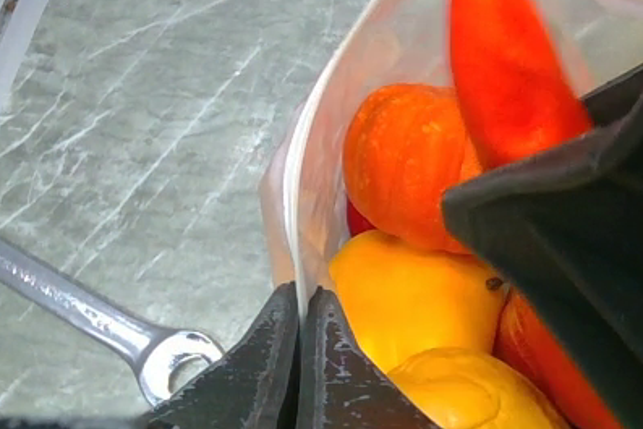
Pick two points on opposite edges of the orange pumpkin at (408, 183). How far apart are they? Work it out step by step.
Actual size ~ 4.9 cm
Edge pixels: (400, 239), (424, 84)
Apparent size = sqrt((424 - 400)**2 + (239 - 84)**2) = 157 px
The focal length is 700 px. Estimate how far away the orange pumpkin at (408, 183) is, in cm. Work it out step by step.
Depth = focal length * actual size / apparent size = 700 * 4.9 / 157 = 21.8 cm
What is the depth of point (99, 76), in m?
0.40
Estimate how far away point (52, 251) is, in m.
0.37
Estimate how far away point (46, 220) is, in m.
0.37
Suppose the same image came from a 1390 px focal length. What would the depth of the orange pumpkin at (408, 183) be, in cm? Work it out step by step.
Depth = focal length * actual size / apparent size = 1390 * 4.9 / 157 = 43.4 cm
